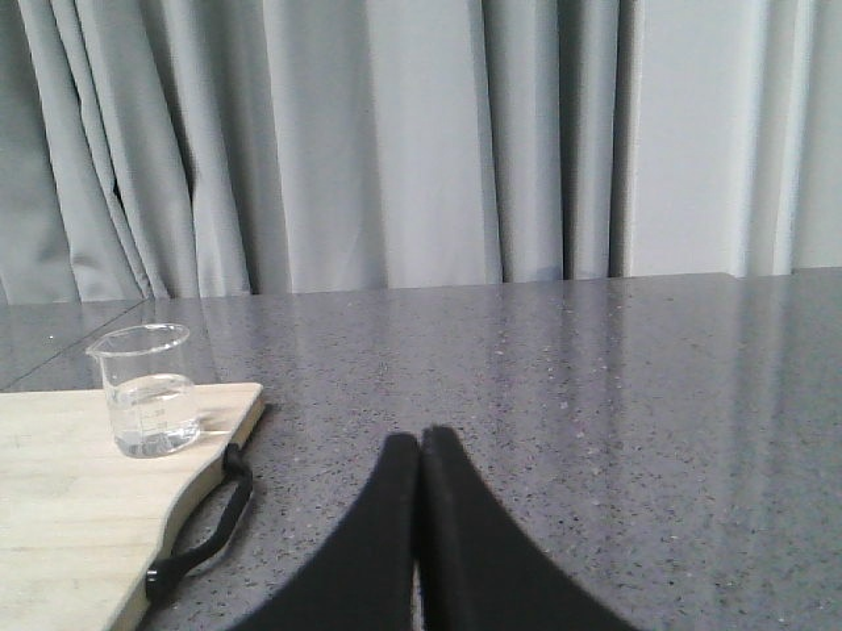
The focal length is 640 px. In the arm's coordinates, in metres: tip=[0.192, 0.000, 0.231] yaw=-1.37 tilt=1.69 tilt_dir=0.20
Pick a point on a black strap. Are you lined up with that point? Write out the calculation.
Black strap: pixel (233, 510)
Where the gripper would land, going straight down: below the image
Offset right in the image ≈ -0.101 m
Offset up in the image ≈ 0.169 m
Image right, in the arm's axes = (cos(yaw), sin(yaw)) = (cos(-1.37), sin(-1.37)) = (0.199, -0.980)
Image up, in the arm's axes = (-sin(yaw), cos(yaw)) = (0.980, 0.199)
Move = offset right * image right + offset up * image up = -0.101 * (0.199, -0.980) + 0.169 * (0.980, 0.199) = (0.146, 0.133) m
Goal = tip + move = (0.192, 0.000) + (0.146, 0.133) = (0.338, 0.133) m
Length of the move = sqrt(0.146^2 + 0.133^2) = 0.197 m
Lined up (within 0.02 m)? 0.197 >= 0.02, so no
